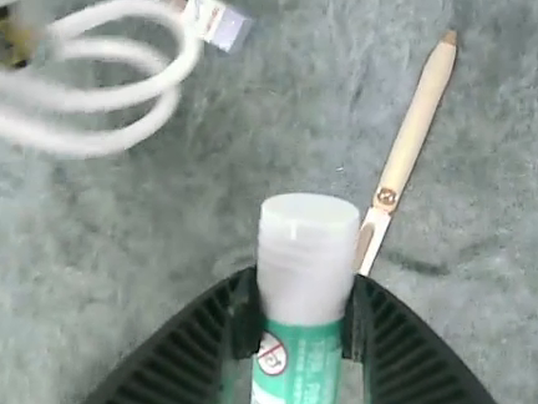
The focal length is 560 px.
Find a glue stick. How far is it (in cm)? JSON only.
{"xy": [308, 231], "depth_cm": 11.4}
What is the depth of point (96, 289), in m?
0.28
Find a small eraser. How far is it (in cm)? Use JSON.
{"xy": [219, 24], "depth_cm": 22.9}
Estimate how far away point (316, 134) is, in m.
0.25
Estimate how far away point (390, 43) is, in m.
0.23
